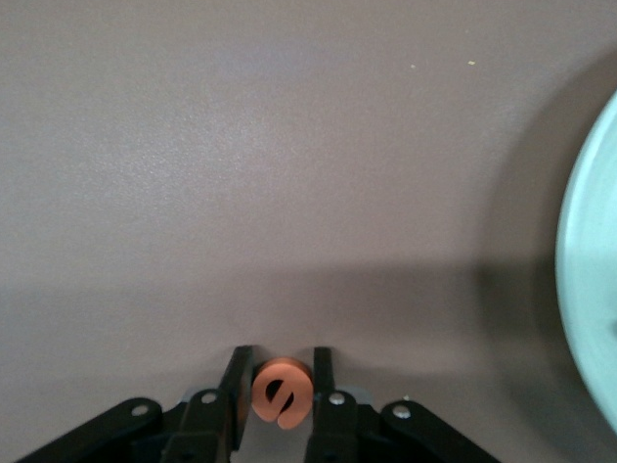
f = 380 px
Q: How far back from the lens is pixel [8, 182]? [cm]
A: Pixel [8, 182] sits about 16.2 cm away.
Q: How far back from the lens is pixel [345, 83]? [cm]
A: Pixel [345, 83] sits about 15.5 cm away.
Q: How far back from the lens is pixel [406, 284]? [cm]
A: Pixel [406, 284] sits about 15.5 cm away.
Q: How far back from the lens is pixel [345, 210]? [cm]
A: Pixel [345, 210] sits about 15.6 cm away.
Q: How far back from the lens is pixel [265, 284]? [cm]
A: Pixel [265, 284] sits about 15.8 cm away.
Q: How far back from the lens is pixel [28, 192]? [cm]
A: Pixel [28, 192] sits about 16.2 cm away.
